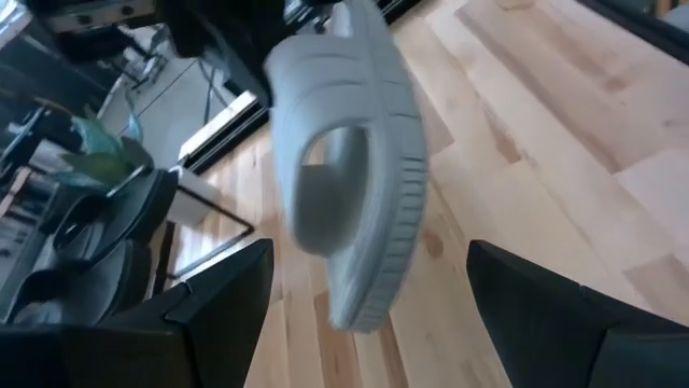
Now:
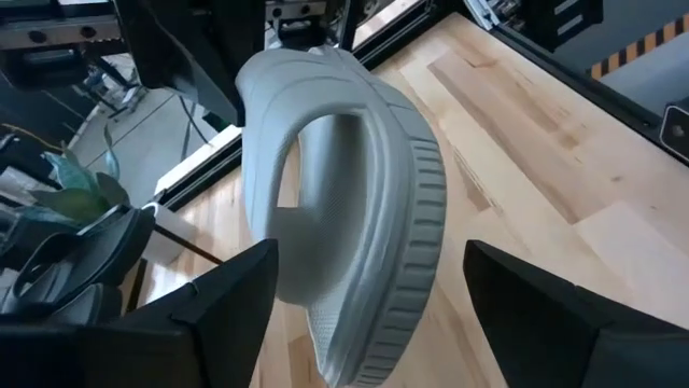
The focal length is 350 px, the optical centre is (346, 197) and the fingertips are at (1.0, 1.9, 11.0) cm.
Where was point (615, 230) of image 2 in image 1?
[664, 178]
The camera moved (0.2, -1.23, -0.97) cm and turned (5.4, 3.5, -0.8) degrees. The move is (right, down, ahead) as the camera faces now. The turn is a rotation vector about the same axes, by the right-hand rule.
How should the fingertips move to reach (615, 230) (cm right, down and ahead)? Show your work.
In image 1: (664, 178)
Lens distortion: small
With the camera's turn undone = (664, 178) rotated by (-5.4, -3.5, 0.8) degrees = (627, 215)
Disparity in y = 215 − 230 = -15 px
Pixels from centre = 215 − 197 = 18 px
Depth = (focal length × move down − pixels from centre × move ahead) ÷ disparity = (350 × (-1.23) − 18 × (-0.97)) ÷ (-15) = (-430.5 − (-17.46)) ÷ (-15) = -413.04 ÷ (-15) = 27.5 cm
Right of the camera ≈ 21.4 cm
Down from the camera ≈ 2.6 cm
Offset = (right, down, depth) − fingertips = (21.4, 2.6, 27.5) − (1.0, 1.9, 11.0) = (20.4, 0.7, 16.5) cm
Between the fingers? no
